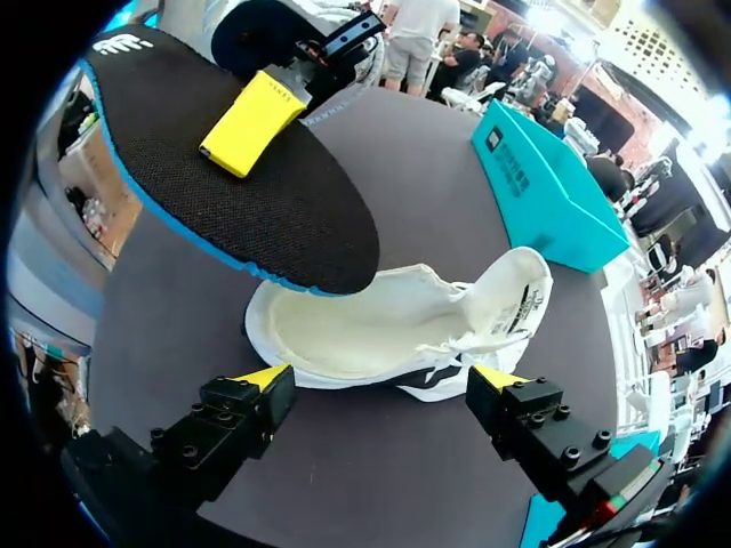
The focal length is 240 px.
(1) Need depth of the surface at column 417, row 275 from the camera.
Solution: 16.5cm, roughly.
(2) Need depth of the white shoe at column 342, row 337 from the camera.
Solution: 16.7cm, roughly.
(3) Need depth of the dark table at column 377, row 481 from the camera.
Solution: 18.1cm, roughly.
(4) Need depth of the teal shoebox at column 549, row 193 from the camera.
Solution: 28.2cm, roughly.
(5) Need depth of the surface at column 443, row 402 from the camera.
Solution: 23.5cm, roughly.
